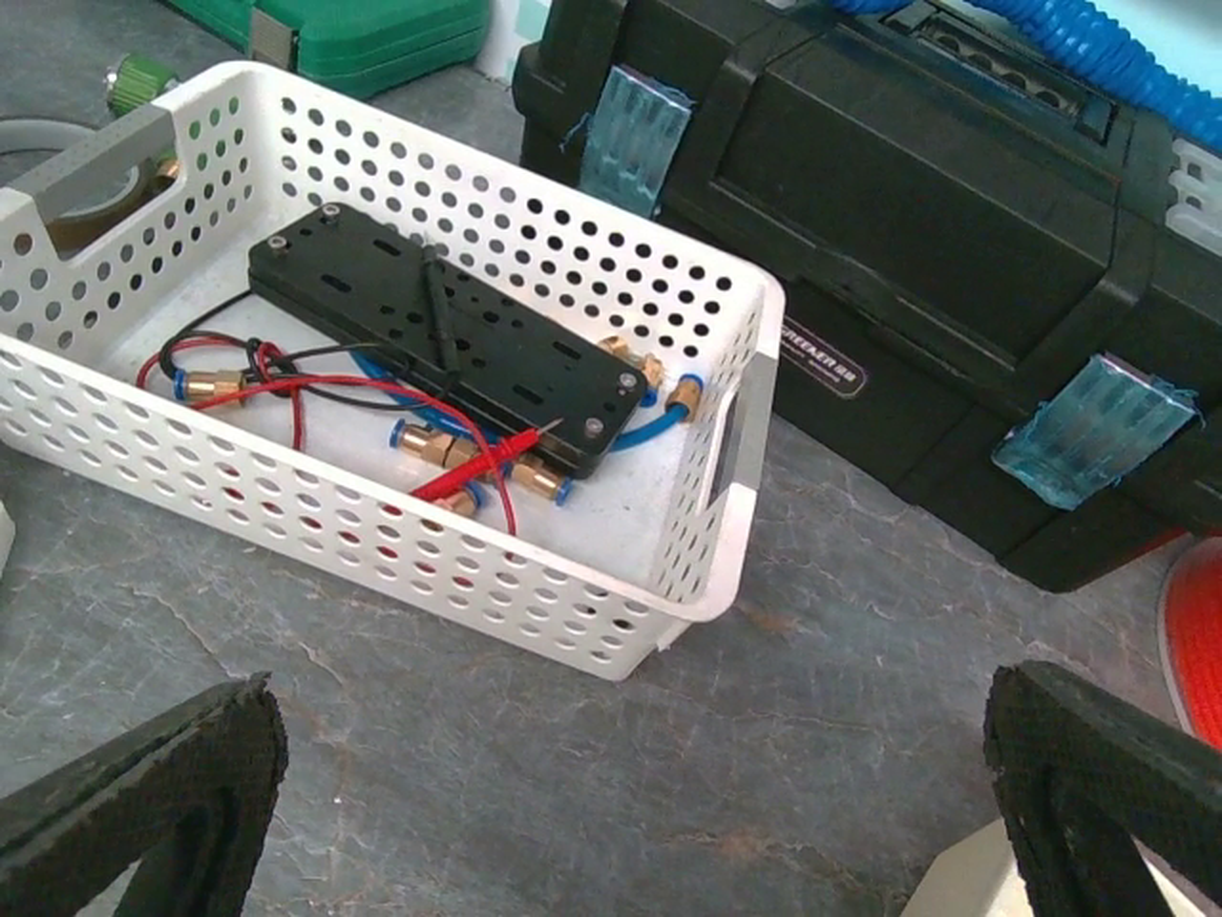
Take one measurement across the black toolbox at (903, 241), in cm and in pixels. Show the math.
Real span ~ 23.4 cm
Edge pixels: (785, 417), (1029, 56)
Apparent span = sqrt((1029 - 785)**2 + (417 - 56)**2) = 436 px
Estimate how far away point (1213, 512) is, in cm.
32.7
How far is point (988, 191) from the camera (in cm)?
31.0
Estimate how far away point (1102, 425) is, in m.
0.328
